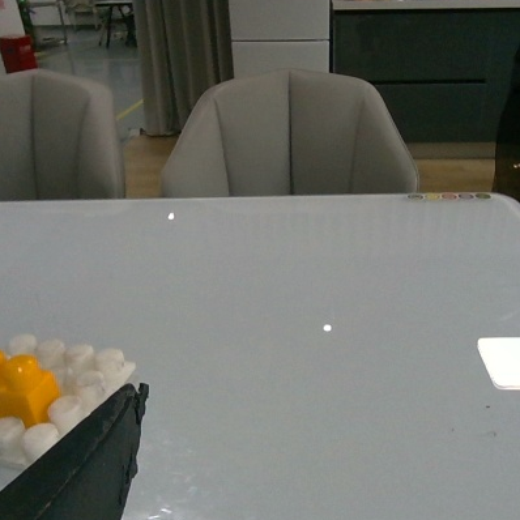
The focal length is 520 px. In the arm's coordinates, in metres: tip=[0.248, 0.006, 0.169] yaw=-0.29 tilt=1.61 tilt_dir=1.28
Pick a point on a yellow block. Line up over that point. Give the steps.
Yellow block: at (5, 386)
Spot straight below the gripper: below the picture
Gap right in the picture ≈ -0.239 m
Gap up in the picture ≈ 0.240 m
Picture right, in the arm's axes = (cos(yaw), sin(yaw)) = (cos(-0.29), sin(-0.29)) = (0.958, -0.286)
Picture up, in the arm's axes = (-sin(yaw), cos(yaw)) = (0.286, 0.958)
Move = gap right × picture right + gap up × picture up = -0.239 × (0.958, -0.286) + 0.240 × (0.286, 0.958) = (-0.160, 0.298) m
Target = tip + move = (0.248, 0.006) + (-0.160, 0.298) = (0.088, 0.304) m
Length of the move = √((-0.160)² + 0.298²) = 0.338 m
Lined up before the move (within 0.02 m)? 0.338 ≥ 0.02, so no
